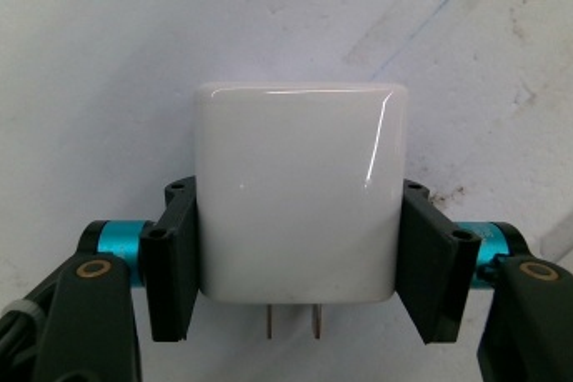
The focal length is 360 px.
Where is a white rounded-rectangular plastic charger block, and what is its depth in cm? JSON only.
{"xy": [300, 142], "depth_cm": 6.7}
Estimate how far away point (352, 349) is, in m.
0.114
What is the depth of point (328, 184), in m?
0.068
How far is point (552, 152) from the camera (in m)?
0.103
